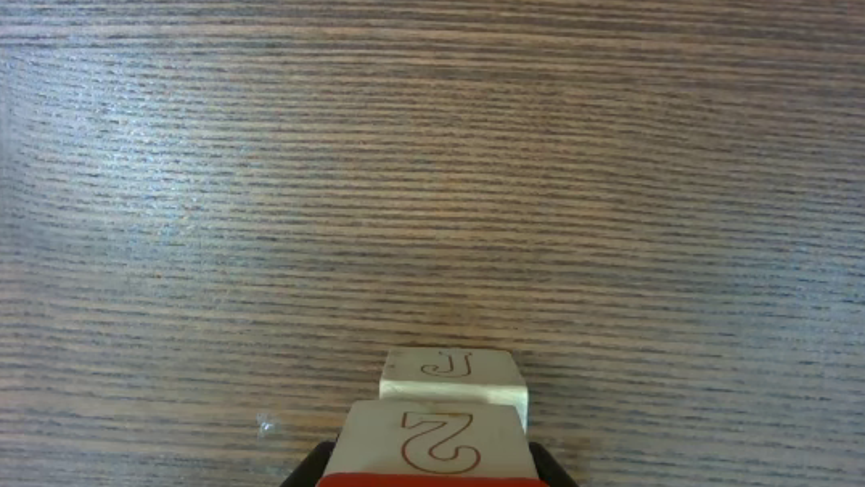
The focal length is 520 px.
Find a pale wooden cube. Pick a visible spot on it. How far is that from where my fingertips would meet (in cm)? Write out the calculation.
Where the fingertips would meet: at (429, 468), depth ~ 9.5 cm
Pale wooden cube: at (459, 375), depth ~ 11.0 cm
Forward = object depth - fingertip depth = 11.0 - 9.5 = 1.5 cm
Right of the fingertips ~ 0.6 cm
Down from the fingertips ~ -1.4 cm
Total distance = sqrt(forward**2 + right**2 + down**2) = sqrt(1.5**2 + 0.6**2 + (-1.4)**2) = 2.1 cm
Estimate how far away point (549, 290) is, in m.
0.132
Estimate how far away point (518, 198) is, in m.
0.129
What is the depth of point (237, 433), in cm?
13.8
